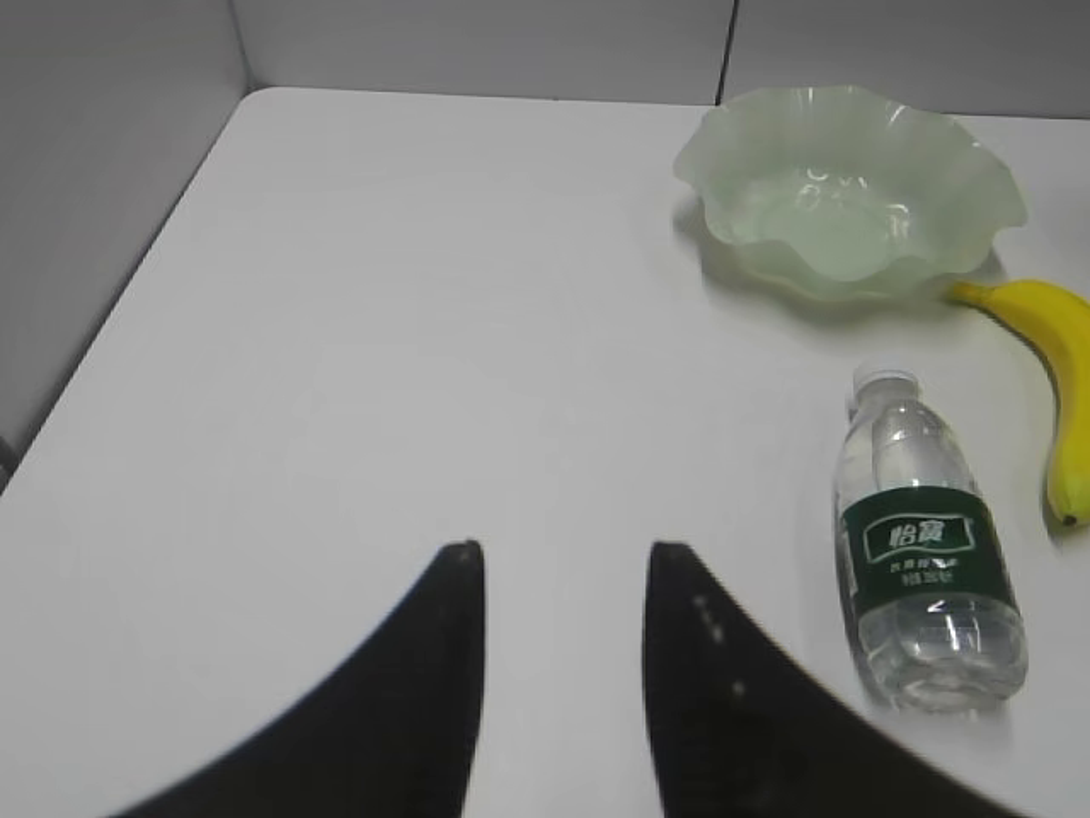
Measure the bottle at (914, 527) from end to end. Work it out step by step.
Real size ≈ 17.3 cm
Edges: (876, 367), (958, 709)
Size in the image = √((958 − 876)² + (709 − 367)²) = 352 px
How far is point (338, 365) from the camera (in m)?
0.49
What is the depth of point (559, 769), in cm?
34.0
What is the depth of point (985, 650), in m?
0.33
